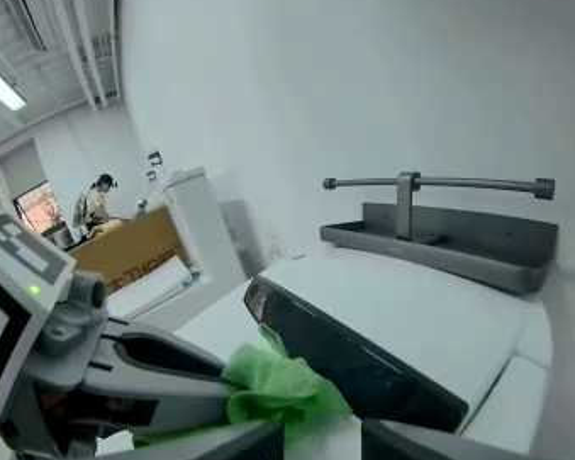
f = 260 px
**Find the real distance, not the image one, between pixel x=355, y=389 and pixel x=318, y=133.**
432 mm

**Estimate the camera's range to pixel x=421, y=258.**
238 mm

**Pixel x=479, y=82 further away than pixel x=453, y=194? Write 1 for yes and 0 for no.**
0

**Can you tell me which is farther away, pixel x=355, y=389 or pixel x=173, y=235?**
pixel x=173, y=235

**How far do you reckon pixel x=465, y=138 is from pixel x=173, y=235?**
1166 mm

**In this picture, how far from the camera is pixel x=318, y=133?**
471 mm

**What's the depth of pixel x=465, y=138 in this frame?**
255 mm

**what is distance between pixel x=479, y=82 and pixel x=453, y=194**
132 mm

